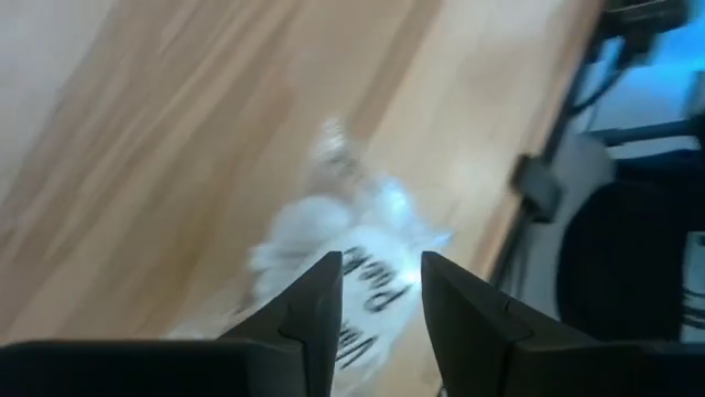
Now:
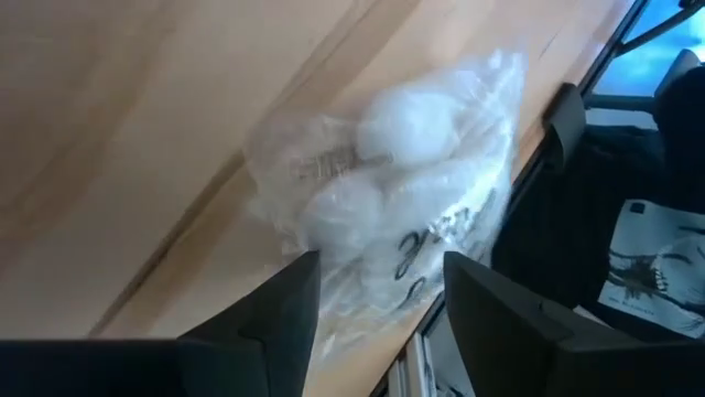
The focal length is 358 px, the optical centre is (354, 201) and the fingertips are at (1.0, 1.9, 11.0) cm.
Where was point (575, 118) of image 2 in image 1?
[544, 178]
